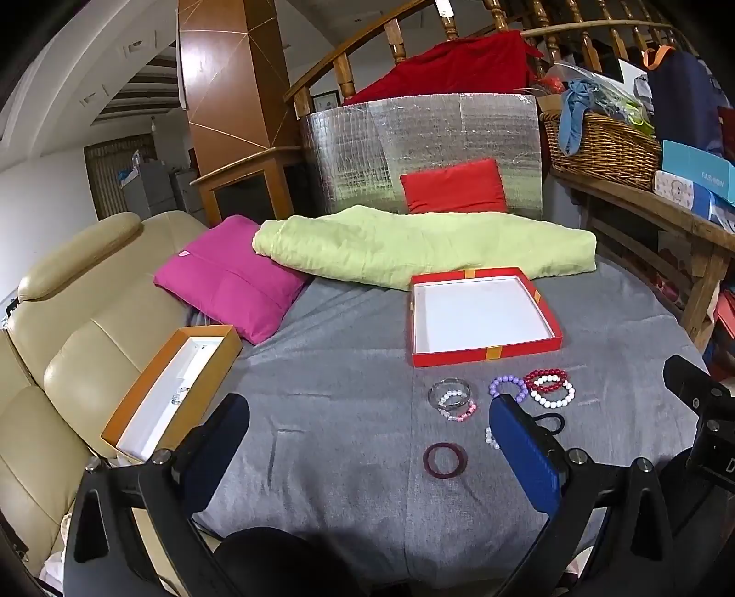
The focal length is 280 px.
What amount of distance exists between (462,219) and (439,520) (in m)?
0.786

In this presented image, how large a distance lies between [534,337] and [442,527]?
348 millimetres

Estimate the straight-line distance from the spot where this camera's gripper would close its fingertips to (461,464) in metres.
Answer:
0.251

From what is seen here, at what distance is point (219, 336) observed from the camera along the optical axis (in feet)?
1.908

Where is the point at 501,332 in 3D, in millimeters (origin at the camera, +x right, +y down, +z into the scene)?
(243, 30, 466)

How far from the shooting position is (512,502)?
0.238m

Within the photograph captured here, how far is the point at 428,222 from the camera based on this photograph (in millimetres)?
847

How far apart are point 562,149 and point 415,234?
54.5cm

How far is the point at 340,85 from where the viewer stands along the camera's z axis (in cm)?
93.0

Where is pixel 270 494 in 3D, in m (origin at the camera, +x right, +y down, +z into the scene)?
(-0.129, 0.241, 0.307)

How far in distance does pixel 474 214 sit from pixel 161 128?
5.236 meters

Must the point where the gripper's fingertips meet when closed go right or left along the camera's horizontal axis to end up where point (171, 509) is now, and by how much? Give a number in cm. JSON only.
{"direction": "left", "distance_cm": 4.6}

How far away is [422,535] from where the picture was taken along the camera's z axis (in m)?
0.241

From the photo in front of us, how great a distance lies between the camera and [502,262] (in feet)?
2.034

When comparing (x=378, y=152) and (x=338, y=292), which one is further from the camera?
(x=378, y=152)

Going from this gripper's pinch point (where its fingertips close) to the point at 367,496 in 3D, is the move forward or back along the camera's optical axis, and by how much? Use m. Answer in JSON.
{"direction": "forward", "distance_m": 0.160}

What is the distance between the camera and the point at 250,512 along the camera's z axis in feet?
0.932

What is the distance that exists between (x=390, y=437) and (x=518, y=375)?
0.216m

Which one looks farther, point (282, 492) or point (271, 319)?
point (271, 319)

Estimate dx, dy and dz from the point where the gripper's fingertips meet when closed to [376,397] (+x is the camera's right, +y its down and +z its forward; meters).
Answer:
(0.015, 0.088, 0.282)

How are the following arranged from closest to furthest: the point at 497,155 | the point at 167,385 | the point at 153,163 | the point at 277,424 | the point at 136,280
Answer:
1. the point at 277,424
2. the point at 167,385
3. the point at 136,280
4. the point at 497,155
5. the point at 153,163

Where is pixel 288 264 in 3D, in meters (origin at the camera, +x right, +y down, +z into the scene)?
(-0.192, -0.125, 0.664)

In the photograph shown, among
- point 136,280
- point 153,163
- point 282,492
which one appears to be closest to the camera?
point 282,492

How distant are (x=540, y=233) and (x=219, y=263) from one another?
836mm

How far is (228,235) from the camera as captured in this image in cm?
71.7

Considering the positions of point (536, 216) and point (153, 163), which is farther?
point (153, 163)

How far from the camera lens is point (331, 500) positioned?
294 millimetres
